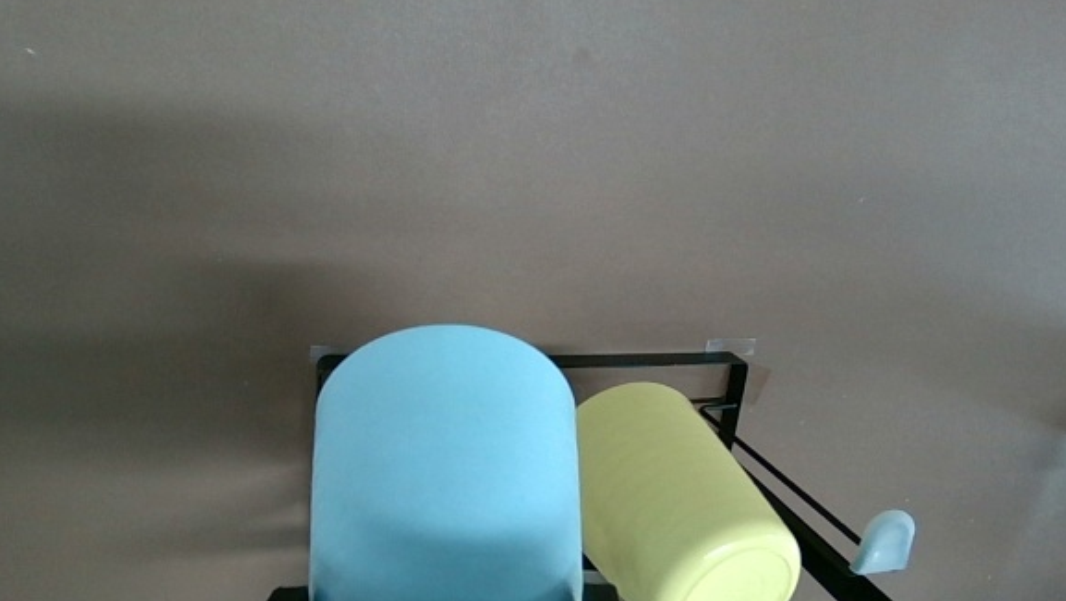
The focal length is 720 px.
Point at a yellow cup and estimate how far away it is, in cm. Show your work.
Location: (693, 546)
Edges: (601, 571), (738, 466)
Apparent span = √((738 − 601)² + (571 − 466)²) = 173 px
Physical span ≈ 5.9 cm
Depth = focal length × physical span / apparent span = 720 × 5.9 / 173 = 24.6 cm
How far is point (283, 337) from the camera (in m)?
0.334
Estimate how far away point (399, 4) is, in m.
0.298
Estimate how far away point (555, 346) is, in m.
0.373
